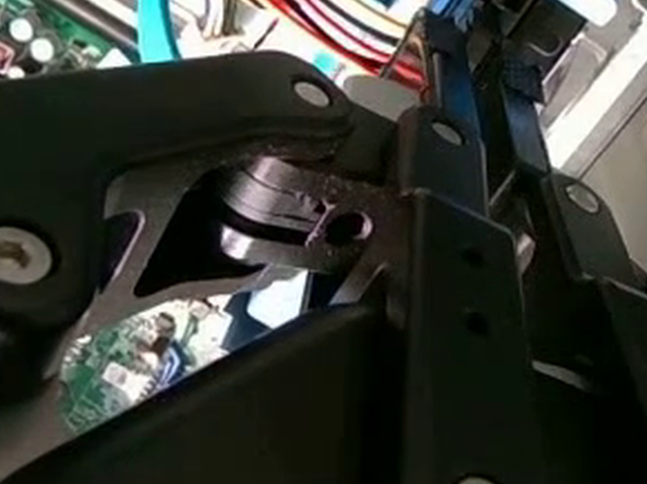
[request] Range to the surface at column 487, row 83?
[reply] Relative to the camera, the surface at column 487, row 83 sits at a depth of 14.9 cm.
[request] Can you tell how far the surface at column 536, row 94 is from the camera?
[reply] The distance between the lens and the surface at column 536, row 94 is 15.2 cm.
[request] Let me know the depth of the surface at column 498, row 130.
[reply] In this image, the depth of the surface at column 498, row 130 is roughly 13.6 cm.
